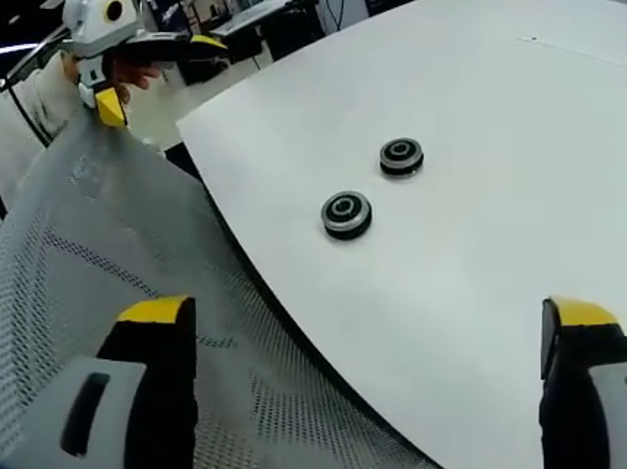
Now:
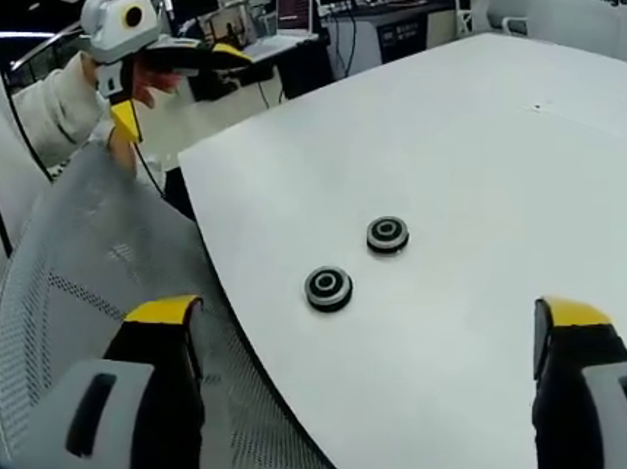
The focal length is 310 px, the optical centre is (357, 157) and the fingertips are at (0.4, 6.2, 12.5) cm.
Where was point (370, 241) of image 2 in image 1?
[384, 163]
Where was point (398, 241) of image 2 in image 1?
[412, 161]
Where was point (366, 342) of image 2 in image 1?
[385, 275]
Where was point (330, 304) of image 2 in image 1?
[349, 230]
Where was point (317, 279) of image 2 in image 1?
[334, 205]
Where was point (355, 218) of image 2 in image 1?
[366, 149]
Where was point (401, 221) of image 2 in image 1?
[414, 141]
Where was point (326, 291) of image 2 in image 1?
[344, 216]
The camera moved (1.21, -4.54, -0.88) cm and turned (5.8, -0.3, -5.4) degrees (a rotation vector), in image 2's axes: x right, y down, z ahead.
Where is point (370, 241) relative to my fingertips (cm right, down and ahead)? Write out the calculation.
In image 1: (384, 163)
Lens distortion: small
With the camera's turn undone = (384, 163) rotated by (-5.8, 0.3, 5.4) degrees = (384, 197)
Parallax in y = 197 - 241 = -44 px
Pixels from centre = 197 - 157 = 40 px
Depth = (focal length * move down - pixels from centre * move ahead) / parallax = (310 * (-4.54) - 40 * (-0.88)) / (-44) = (-1407.4 - (-35.2)) / (-44) = -1372.2 / (-44) = 31.2 cm
Right of the camera ≈ 1.3 cm
Down from the camera ≈ 8.6 cm
From the fingertips = (right, down, depth) - fingertips = (1.3, 8.6, 31.2) - (0.4, 6.2, 12.5) = (0.9, 2.4, 18.7) cm
Between the fingers? no
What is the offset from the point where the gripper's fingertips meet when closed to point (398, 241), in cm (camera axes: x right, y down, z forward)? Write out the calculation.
In image 1: (412, 161)
Lens distortion: too large to triangulate
Estimated depth ≈ 29.5 cm
Right of the camera ≈ 4.0 cm
Down from the camera ≈ 8.2 cm
From the fingertips = (right, down, depth) - fingertips = (4.0, 8.2, 29.5) - (0.4, 6.2, 12.5) = (3.6, 2.0, 17.0) cm
Between the fingers? no
